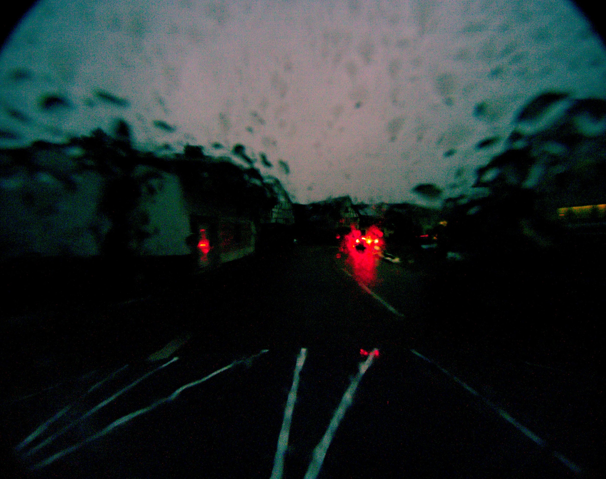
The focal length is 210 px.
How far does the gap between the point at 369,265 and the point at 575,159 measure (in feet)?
64.0

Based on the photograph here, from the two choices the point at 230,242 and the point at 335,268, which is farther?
the point at 230,242

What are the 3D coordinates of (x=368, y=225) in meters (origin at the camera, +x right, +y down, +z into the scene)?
(14.27, -3.63, 47.54)

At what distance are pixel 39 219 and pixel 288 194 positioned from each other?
29541 mm

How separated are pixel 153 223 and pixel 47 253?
3.07 meters

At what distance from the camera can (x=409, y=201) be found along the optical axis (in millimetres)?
63231

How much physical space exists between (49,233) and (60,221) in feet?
1.59

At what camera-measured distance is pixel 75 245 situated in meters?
6.92

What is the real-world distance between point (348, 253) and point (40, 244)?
61.8 feet

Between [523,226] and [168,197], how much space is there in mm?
28748

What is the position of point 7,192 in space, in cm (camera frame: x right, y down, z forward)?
(-888, -147, 636)

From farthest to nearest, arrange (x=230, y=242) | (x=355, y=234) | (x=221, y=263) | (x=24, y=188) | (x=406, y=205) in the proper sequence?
1. (x=406, y=205)
2. (x=355, y=234)
3. (x=230, y=242)
4. (x=221, y=263)
5. (x=24, y=188)

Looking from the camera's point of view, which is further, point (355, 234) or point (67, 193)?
point (355, 234)

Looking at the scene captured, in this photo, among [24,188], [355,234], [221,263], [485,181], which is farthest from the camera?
[355,234]

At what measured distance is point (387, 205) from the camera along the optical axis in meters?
60.3

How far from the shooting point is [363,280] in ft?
26.4

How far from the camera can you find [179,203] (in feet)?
25.9

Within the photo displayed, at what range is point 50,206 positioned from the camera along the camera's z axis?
6699 millimetres

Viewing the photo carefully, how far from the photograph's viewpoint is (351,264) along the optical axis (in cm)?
1299

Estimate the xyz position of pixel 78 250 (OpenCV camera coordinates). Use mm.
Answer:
(-7383, 288, 6960)

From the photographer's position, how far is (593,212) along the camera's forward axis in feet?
52.5

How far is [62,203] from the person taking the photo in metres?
6.78

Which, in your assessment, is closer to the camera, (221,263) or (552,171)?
(221,263)
